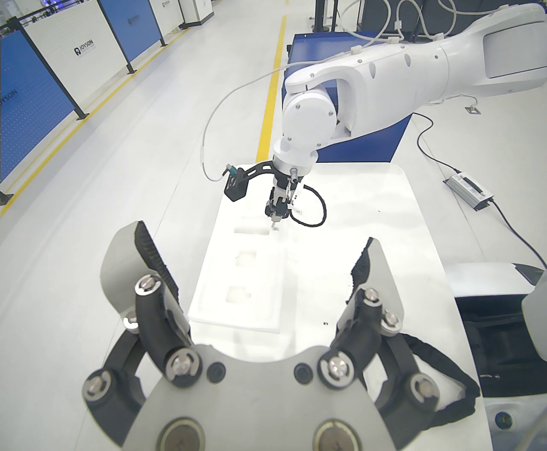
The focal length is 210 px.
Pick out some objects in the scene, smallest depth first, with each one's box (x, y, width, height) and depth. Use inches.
white foam tray: [188, 185, 98, 148]; 18.7 in
blue partition panel: [285, 32, 125, 130]; 27.5 in
silver power adapter: [444, 172, 49, 39]; 49.1 in
white partition panel: [26, 0, 100, 102]; 92.1 in
blue partition panel: [100, 0, 61, 61]; 123.3 in
white partition panel: [150, 0, 34, 36]; 155.8 in

